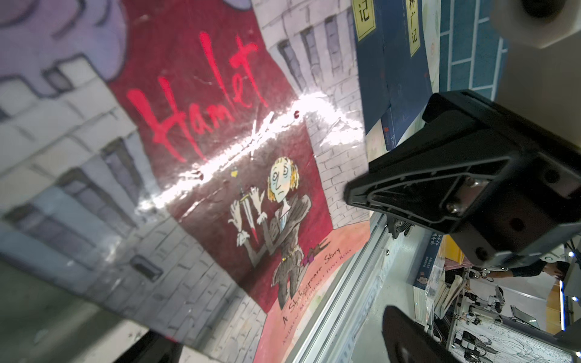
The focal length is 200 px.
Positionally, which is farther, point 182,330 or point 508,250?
point 508,250

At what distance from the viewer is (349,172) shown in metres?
0.108

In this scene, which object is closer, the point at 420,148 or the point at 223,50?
the point at 223,50

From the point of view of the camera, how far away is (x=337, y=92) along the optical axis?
0.081 meters

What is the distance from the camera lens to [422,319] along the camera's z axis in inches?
23.29

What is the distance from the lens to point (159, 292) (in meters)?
0.064

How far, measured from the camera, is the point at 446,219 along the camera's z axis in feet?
0.371

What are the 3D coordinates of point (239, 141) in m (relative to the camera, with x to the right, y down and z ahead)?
(-0.016, -0.019, 0.073)

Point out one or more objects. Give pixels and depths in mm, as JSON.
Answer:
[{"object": "cover", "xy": [220, 141], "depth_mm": 68}]

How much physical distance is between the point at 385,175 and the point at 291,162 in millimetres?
52

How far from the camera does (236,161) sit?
0.074m

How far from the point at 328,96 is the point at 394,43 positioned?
227 mm

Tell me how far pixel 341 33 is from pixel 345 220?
92 mm

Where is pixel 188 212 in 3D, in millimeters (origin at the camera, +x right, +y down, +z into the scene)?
(-30, 4, 66)

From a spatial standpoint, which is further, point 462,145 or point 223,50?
point 462,145

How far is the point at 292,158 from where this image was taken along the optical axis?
0.093 m

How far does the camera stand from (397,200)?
0.118 m

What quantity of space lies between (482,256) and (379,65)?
186mm
